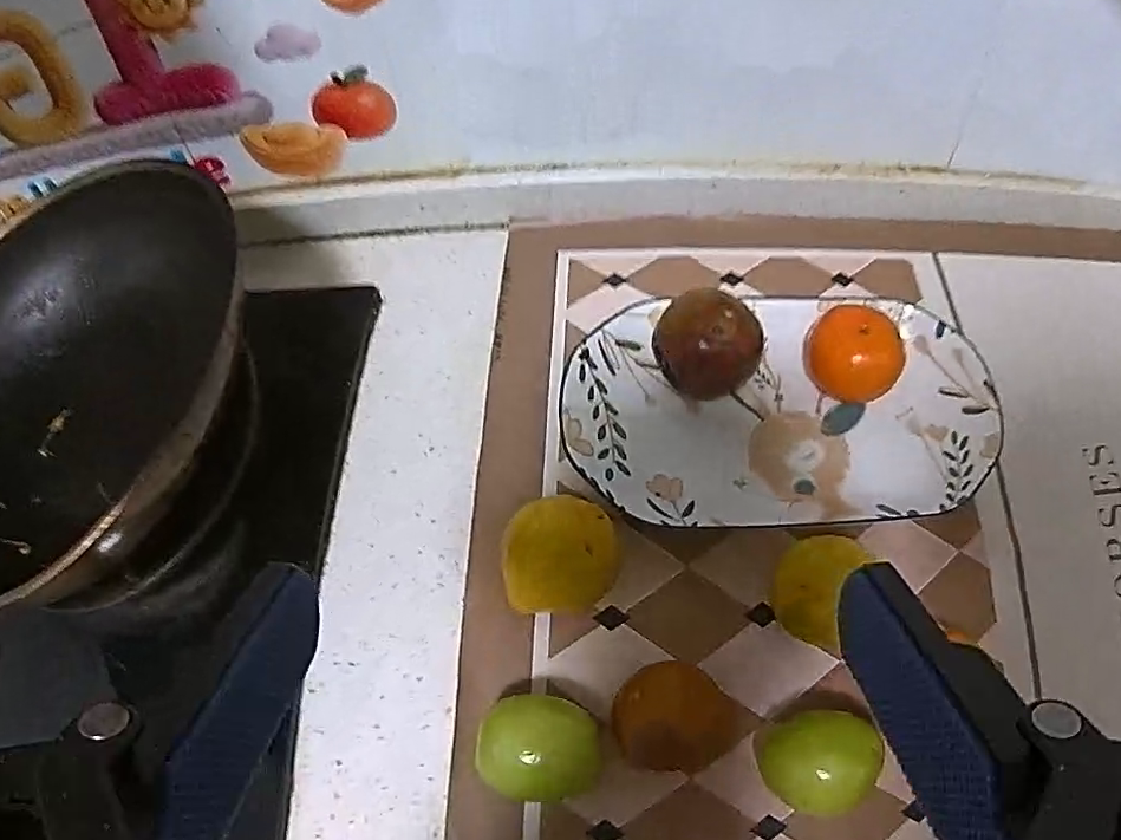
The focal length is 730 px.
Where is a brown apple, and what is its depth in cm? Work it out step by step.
Pixel: (706, 327)
Edge pixels: (671, 300), (742, 384)
Size in the image = √((742 − 671)² + (384 − 300)²) = 110 px
Real size ≈ 6.4 cm
Depth = focal length × real size ÷ size in the image = 730 × 6.4 ÷ 110 = 42.5 cm
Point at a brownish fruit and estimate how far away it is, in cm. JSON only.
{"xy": [671, 714], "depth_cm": 30.5}
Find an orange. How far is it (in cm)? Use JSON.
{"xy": [854, 351], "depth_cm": 40.5}
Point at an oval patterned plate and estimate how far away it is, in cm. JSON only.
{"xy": [949, 481], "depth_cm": 39.0}
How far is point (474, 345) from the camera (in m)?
0.49
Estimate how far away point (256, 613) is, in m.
0.09
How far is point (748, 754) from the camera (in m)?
0.33
